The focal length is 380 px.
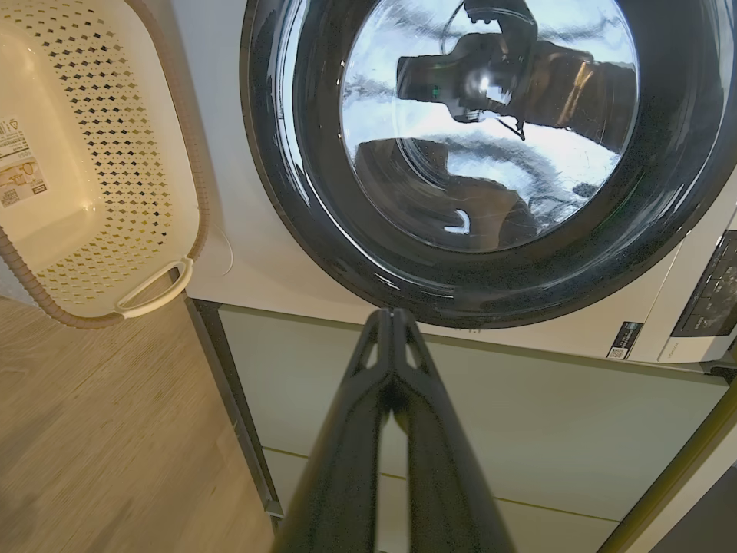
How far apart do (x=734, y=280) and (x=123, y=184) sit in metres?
0.737

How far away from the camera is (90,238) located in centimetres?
48.0

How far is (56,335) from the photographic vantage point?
1.537ft

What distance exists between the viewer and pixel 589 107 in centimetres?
35.6

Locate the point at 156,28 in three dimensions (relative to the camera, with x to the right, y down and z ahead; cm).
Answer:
(-21.8, -25.5, 38.2)

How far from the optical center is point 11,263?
295mm

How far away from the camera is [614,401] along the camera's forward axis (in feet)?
1.690

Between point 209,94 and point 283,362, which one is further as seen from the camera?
point 283,362

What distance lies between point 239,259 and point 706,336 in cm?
63.5

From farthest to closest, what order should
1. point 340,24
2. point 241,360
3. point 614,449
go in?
1. point 241,360
2. point 614,449
3. point 340,24

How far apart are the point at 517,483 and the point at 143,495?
0.656 m

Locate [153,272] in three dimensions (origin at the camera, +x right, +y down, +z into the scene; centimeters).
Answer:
(-24.7, -0.5, 44.4)

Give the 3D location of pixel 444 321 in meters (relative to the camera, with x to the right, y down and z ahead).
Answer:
(0.097, 0.058, 0.473)

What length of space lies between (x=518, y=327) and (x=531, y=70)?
309 mm

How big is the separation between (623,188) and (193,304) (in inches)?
26.79

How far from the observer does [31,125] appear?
0.405m

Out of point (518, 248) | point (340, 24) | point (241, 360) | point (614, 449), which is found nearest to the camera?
point (340, 24)

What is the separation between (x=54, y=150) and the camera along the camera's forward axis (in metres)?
0.433

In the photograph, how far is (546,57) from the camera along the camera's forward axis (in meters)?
0.347

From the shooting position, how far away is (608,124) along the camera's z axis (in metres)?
0.356

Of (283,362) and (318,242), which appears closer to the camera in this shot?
(318,242)

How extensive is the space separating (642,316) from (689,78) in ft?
0.878

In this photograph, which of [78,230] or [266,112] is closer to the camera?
[266,112]
